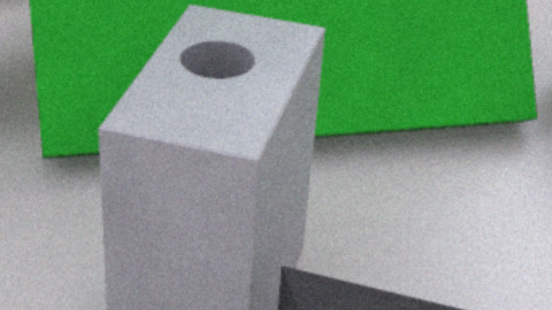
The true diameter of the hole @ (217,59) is 2cm.
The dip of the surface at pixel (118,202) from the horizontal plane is 90°.
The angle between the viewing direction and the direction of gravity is 55°.
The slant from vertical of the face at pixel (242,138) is 90°.
